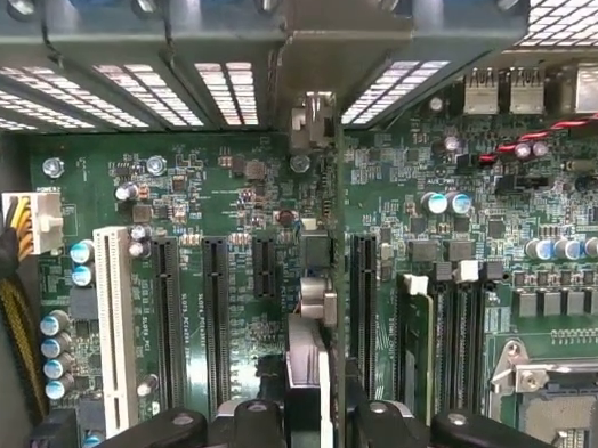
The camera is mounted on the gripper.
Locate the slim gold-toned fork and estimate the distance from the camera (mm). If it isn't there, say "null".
null
distance from camera to the point at (332, 21) (mm)?
79
Next, the distance between the point at (127, 440) and the point at (33, 195). In mm, please.
108
camera distance: the point at (418, 82) less than the shared motherboard at (240, 214)? Answer yes or no. If it isn't there, say "null".
yes
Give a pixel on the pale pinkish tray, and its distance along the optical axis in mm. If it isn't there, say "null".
null
